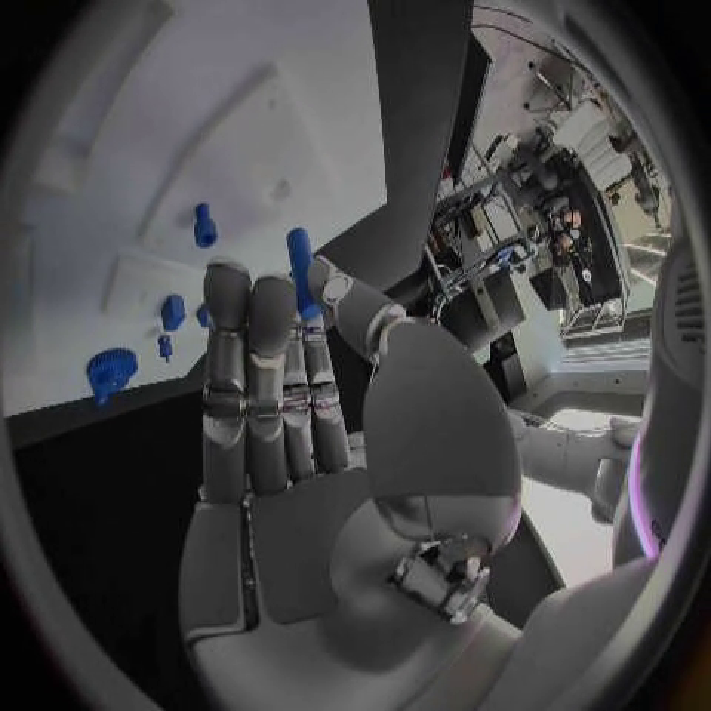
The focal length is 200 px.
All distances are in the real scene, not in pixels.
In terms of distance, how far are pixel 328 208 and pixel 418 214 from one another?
0.166 meters

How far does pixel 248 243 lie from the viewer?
0.147 m

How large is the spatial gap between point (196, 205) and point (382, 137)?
0.140 m

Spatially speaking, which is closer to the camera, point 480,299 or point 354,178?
point 354,178

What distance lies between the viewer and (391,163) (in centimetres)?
15.0

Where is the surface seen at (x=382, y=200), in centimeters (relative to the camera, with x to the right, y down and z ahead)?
(3.7, -14.0, 19.8)

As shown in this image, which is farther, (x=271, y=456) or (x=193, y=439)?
(x=193, y=439)

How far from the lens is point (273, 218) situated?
0.140 m

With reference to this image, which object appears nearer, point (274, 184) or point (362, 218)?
point (274, 184)

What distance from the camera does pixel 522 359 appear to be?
2247 mm

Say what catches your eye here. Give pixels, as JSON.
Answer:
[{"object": "blue peg", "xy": [299, 267]}]

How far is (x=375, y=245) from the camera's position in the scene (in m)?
0.292

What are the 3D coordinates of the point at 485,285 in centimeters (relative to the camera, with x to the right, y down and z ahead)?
(80.4, -33.5, 99.9)

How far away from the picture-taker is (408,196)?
210 millimetres

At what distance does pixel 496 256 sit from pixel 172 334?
140.7 cm

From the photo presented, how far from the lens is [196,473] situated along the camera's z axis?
1.809ft

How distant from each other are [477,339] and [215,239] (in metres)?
1.243

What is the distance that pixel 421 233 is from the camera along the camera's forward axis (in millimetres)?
332
